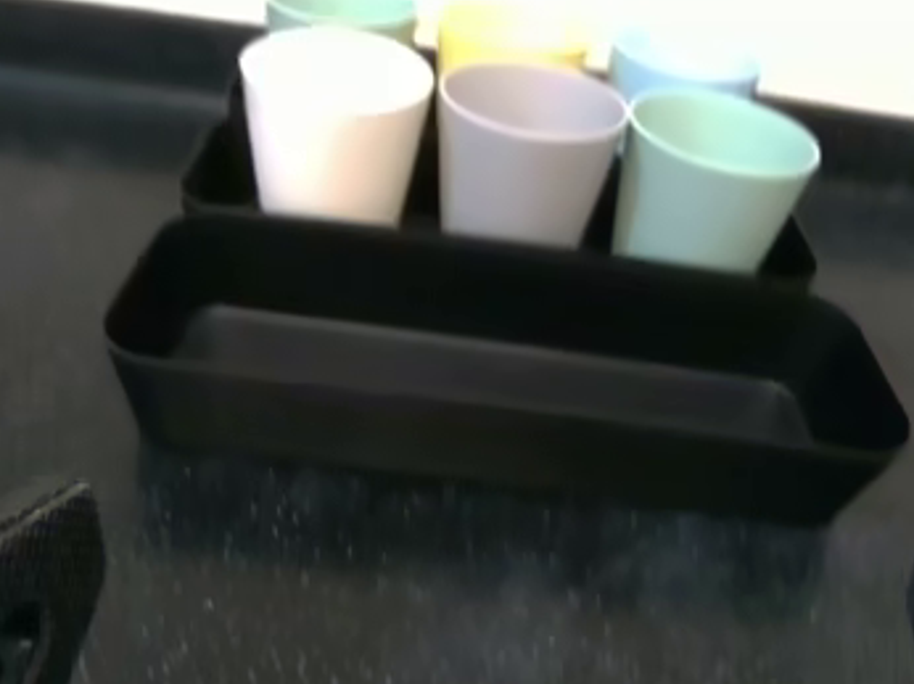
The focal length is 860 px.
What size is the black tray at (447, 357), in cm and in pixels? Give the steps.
Actual span: about 26.1 cm
Edge pixels: (109, 316), (904, 414)
Span in the image = sqrt((904 - 109)^2 + (414 - 316)^2) = 801 px
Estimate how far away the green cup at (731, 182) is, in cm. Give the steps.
Actual span: about 6.6 cm
Edge pixels: (624, 167), (799, 193)
Span in the image = sqrt((799 - 624)^2 + (193 - 167)^2) = 177 px
Depth = focal length * actual span / span in the image = 860 * 6.6 / 177 = 32.1 cm
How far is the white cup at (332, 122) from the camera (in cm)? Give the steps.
Actual span: about 6.7 cm
Edge pixels: (246, 113), (419, 131)
Span in the image = sqrt((419 - 246)^2 + (131 - 113)^2) = 174 px
Depth = focal length * actual span / span in the image = 860 * 6.7 / 174 = 33.1 cm
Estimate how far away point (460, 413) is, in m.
0.264
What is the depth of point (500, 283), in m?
0.332
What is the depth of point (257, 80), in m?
0.319
